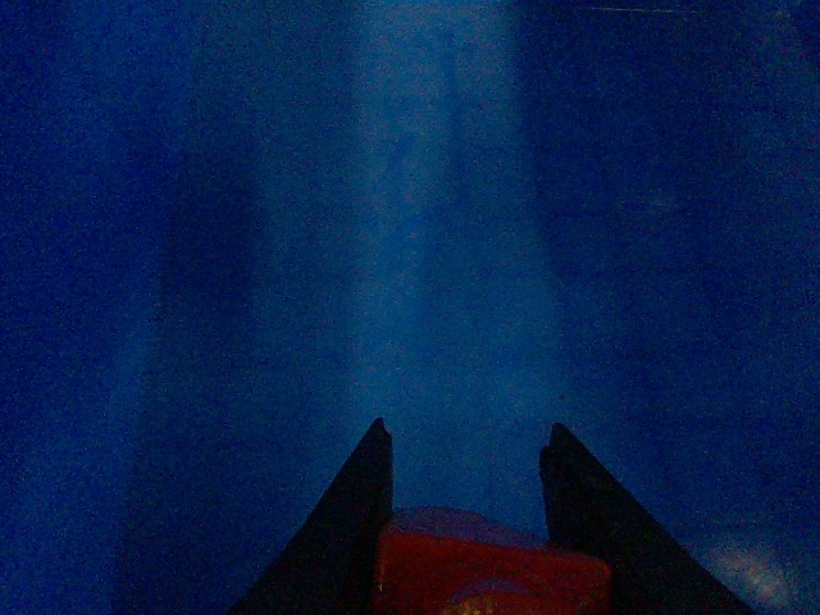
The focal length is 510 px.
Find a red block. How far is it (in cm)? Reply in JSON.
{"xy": [487, 578], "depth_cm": 6.5}
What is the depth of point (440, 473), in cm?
19.3
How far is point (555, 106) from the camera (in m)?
0.261
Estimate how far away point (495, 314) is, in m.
0.217
